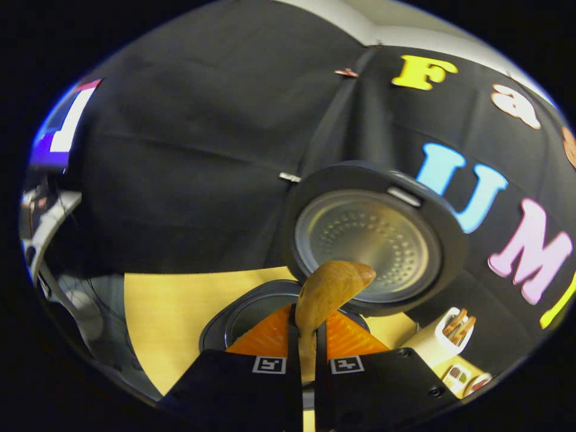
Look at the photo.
Relative to the camera, the wooden spoon at 329,288 sits at a depth of 0.093 m.
Weighing the table at 173,312 against point 200,189 for camera distance, the nearer is the table at 173,312.
The range from the camera to point 163,113 is 0.637 m.
